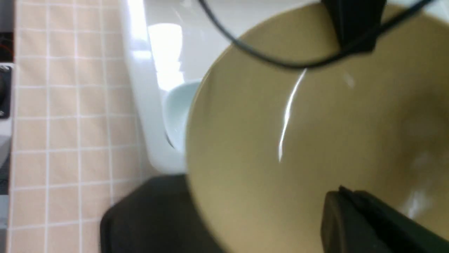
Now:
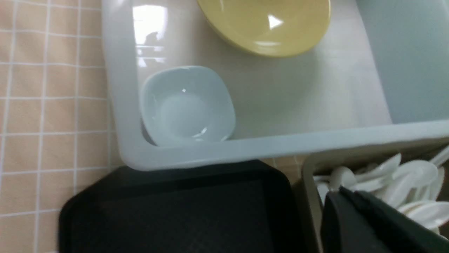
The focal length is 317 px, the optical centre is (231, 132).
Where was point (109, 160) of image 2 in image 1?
[140, 173]
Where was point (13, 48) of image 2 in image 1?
[48, 74]
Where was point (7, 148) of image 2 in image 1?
[50, 165]
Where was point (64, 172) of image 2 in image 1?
[101, 183]
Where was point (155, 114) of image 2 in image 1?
[179, 123]
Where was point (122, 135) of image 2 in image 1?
[153, 145]
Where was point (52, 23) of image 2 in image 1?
[80, 49]
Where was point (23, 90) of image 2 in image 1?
[60, 111]
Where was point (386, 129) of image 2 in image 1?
hidden
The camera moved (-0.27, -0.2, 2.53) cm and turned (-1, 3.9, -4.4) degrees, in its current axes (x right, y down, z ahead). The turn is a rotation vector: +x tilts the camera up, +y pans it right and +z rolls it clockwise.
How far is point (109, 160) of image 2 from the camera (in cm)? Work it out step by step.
Match in image 1: (140, 173)
Lens distortion: small
Without the rotation = (140, 173) rotated by (1, -3.9, 4.4) degrees = (114, 160)
Parallax in x = 114 - 109 = 5 px, too small to triangulate
Depth by eye ≈ 40.5 cm
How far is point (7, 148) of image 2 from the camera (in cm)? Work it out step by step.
Match in image 1: (50, 165)
Lens distortion: small
Without the rotation = (50, 165) rotated by (1, -3.9, 4.4) degrees = (19, 145)
Parallax in x = 19 - 7 = 12 px
Pixels from centre = 19 - 231 = -212 px
Depth = (focal length · move right - pixels from centre · move ahead) / parallax = (317 · (-0.27) - (-212) · 2.53) / 12 = (-85.59 - (-536.36)) / 12 = 450.77 / 12 = 37.6 cm
